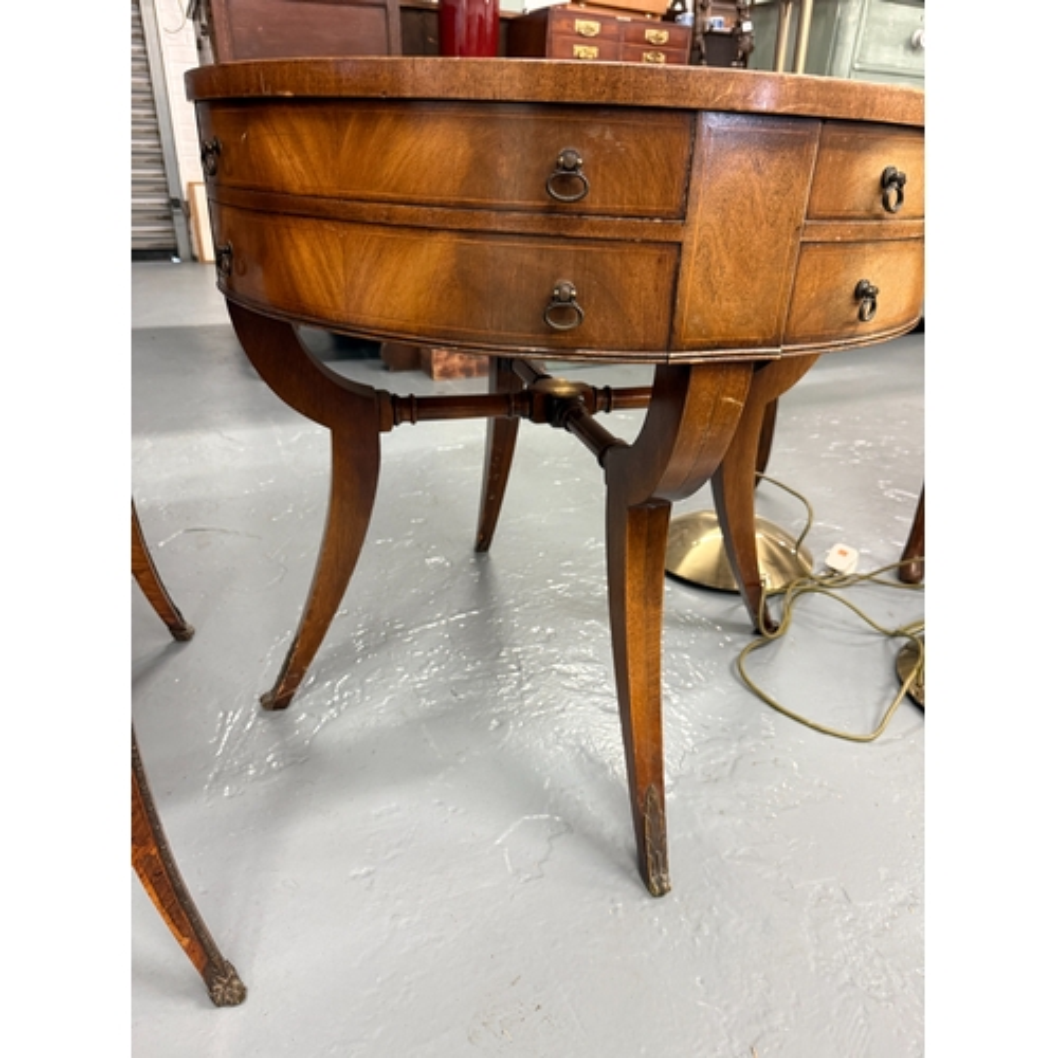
The drawer at 458,155 is at a depth of 95.5 centimeters.
A string stretched from the surface at 424,900 to the round table top at 561,83 would measure 93.2 centimeters.
Looking at the round table top at 561,83 and the surface at 424,900, the camera sits closer to the round table top at 561,83.
Seen from the camera, the antique wooden furniture at 561,274 lies at a depth of 98.1 centimeters.
In this image, the depth of the surface at 511,195 is roughly 95.8 centimeters.
Checking the surface at 718,267 against the surface at 377,815, the farther from the camera turns out to be the surface at 377,815.
